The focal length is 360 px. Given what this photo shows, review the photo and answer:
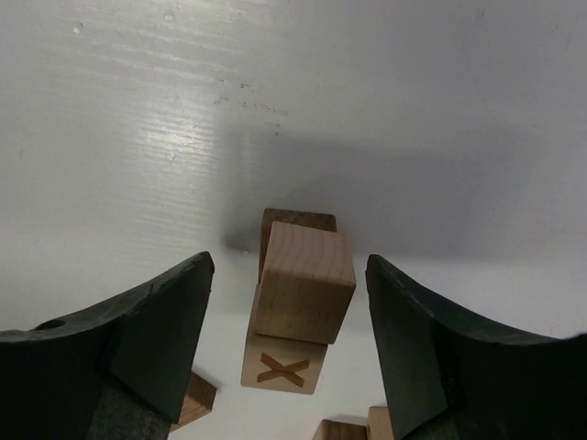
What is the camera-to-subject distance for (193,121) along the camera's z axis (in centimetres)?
13.3

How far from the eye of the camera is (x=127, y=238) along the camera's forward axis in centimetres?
16.0

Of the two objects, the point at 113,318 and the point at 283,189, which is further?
the point at 283,189

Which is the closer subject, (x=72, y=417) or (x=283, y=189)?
(x=72, y=417)

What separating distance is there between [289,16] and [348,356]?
16.6cm

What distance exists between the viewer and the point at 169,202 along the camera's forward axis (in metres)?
0.151

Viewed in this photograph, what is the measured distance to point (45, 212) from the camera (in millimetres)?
154

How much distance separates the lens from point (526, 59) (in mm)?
120

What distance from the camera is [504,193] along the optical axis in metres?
0.146

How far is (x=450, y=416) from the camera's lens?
6.7cm

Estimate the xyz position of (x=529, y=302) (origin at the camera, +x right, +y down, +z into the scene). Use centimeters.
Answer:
(11.3, 4.2, 17.6)

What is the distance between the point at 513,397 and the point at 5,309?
0.228m

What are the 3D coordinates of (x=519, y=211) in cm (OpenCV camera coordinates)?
(9.2, -0.3, 15.0)

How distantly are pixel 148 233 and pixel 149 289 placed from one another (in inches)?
2.42

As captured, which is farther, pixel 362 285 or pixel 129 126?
pixel 362 285

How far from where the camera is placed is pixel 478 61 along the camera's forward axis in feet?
0.397

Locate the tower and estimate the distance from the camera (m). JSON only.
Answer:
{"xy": [303, 284], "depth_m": 0.115}

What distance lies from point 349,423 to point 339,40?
0.222m
